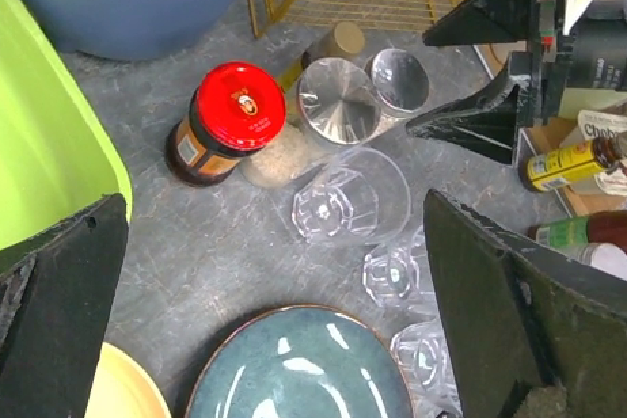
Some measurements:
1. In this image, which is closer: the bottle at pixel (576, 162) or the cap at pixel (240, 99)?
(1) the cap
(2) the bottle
(1)
